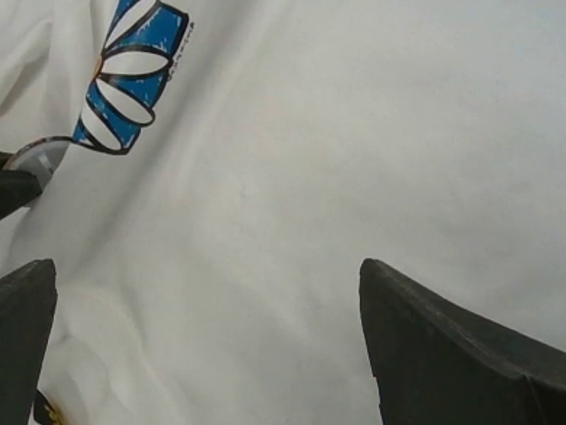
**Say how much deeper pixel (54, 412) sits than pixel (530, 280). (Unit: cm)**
10.8 centimetres

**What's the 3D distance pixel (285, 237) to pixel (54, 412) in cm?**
17.0 centimetres

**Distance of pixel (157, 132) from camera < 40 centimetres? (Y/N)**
Y

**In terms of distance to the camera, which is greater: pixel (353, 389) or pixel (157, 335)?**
pixel (157, 335)

